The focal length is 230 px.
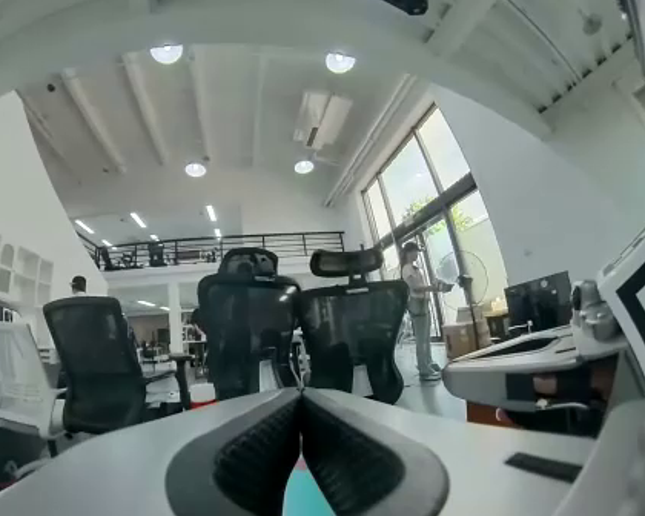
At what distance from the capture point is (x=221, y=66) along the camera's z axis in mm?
3364

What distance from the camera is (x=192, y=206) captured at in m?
5.353

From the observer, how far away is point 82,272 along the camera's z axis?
2554mm

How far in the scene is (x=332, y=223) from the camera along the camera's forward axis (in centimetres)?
642.3

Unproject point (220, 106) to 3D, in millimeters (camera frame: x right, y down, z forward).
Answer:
(-2039, -3206, 4124)

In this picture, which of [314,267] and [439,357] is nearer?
[314,267]

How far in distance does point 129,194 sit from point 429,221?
7.039 metres

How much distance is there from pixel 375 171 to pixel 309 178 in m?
1.942

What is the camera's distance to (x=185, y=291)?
15.345 feet

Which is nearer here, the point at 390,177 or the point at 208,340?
the point at 208,340

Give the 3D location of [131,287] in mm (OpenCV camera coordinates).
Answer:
(-4210, 622, 4122)

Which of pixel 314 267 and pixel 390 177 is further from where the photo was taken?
pixel 390 177

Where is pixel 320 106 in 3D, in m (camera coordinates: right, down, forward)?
(0.010, -2.867, 4.023)

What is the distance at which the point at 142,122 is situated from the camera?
3.888 meters

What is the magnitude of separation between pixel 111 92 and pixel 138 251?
3.795 m

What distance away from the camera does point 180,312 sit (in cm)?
442.1

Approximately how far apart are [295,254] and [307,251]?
1.097ft

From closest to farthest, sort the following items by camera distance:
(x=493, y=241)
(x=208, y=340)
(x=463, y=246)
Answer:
(x=208, y=340) → (x=493, y=241) → (x=463, y=246)

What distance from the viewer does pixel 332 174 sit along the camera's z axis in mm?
6246

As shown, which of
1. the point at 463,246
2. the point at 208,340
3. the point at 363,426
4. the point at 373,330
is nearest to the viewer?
the point at 363,426

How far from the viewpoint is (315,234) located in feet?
20.082

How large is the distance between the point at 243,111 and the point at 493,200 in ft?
15.906

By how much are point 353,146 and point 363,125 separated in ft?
1.664
